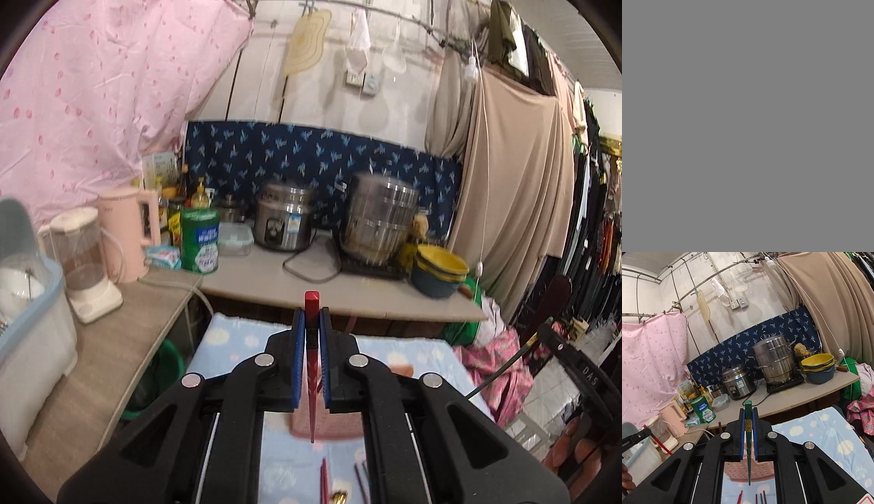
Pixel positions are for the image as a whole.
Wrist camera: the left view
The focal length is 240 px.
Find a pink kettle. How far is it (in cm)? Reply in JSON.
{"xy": [128, 228], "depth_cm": 47.7}
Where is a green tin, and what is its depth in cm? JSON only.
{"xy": [201, 240], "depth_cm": 63.8}
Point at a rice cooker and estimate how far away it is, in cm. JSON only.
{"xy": [287, 219], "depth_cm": 87.9}
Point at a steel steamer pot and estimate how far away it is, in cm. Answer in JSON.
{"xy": [381, 218], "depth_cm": 80.0}
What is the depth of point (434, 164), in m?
1.05
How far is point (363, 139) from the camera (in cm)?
102.2
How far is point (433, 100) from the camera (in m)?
1.03
